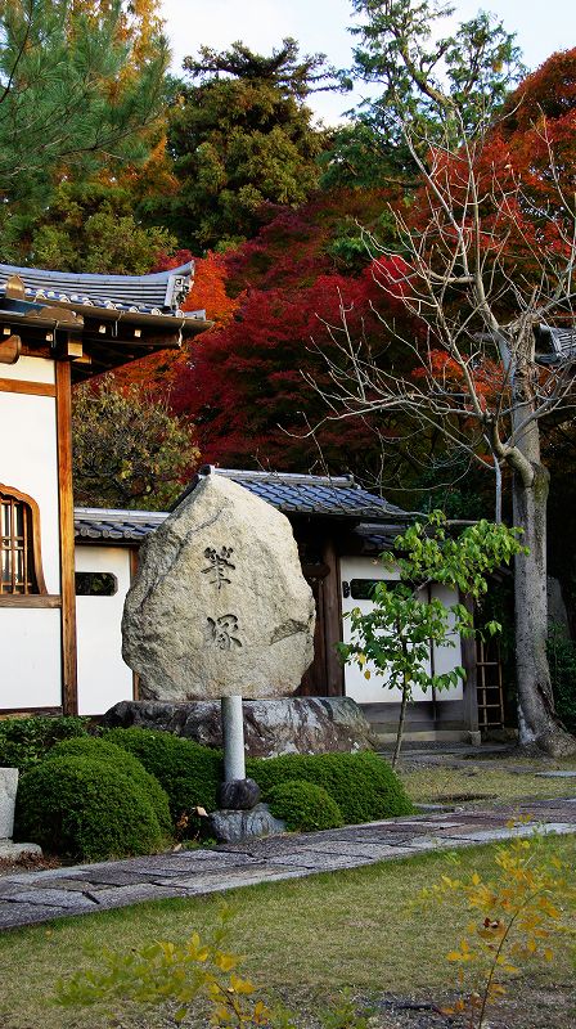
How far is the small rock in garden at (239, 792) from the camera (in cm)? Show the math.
Edge pixels: (219, 794), (260, 794)
Actual span ≈ 28.6 cm
Span in pixels = 260 - 219 = 41 px
Focal length ≈ 1180 px
Distance = focal length * actual span / span in pixels = 1180 * 28.6 / 41 = 823.1 cm
